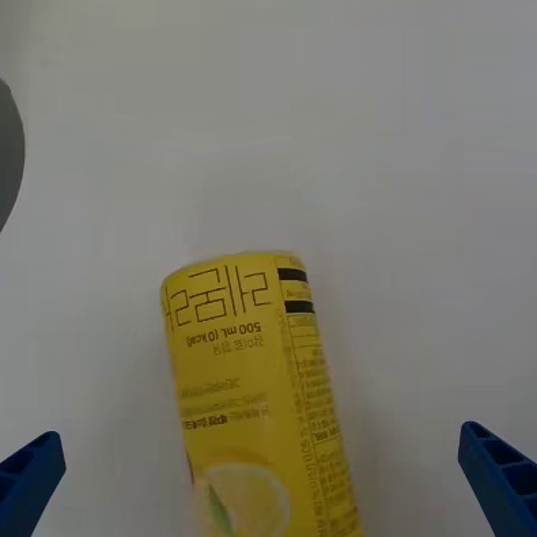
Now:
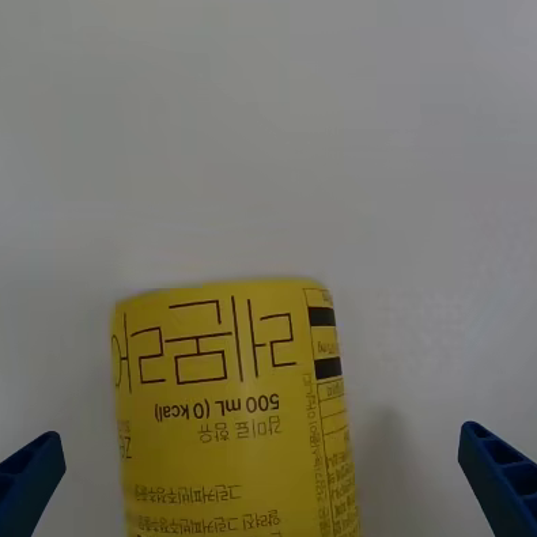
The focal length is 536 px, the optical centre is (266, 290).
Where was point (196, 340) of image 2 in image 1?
[206, 294]
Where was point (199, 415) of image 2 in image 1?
[212, 338]
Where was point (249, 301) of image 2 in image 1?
[236, 266]
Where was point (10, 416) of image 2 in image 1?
[108, 377]
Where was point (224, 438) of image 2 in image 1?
[228, 350]
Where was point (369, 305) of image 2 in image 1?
[342, 270]
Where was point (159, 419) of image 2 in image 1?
[190, 345]
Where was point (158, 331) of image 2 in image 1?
[184, 292]
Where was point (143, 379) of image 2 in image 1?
[179, 323]
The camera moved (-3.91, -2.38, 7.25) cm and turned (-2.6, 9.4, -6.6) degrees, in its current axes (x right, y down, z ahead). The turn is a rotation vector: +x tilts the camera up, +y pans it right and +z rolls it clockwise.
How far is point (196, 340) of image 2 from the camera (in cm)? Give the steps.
Same point in image 1: (206, 294)
Lens distortion: small
With the camera's turn undone = (206, 294) rotated by (2.6, -9.4, 6.6) degrees = (116, 257)
Disparity in y = 257 − 340 = -83 px
Pixels from centre = 257 − 290 = -33 px
Depth = (focal length × move down − pixels from centre × move ahead) / disparity = (536 × (-2.38) − (-33) × 7.25) / (-83) = (-1275.68 − (-239.25)) / (-83) = -1036.43 / (-83) = 12.5 cm
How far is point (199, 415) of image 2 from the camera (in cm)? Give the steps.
Same point in image 1: (212, 338)
Lens distortion: small
With the camera's turn undone = (212, 338) rotated by (2.6, -9.4, 6.6) degrees = (117, 303)
Disparity in y = 303 − 415 = -112 px
Pixels from centre = 303 − 290 = 13 px
Depth = (focal length × move down − pixels from centre × move ahead) / disparity = (536 × (-2.38) − 13 × 7.25) / (-112) = (-1275.68 − 94.25) / (-112) = -1369.93 / (-112) = 12.2 cm
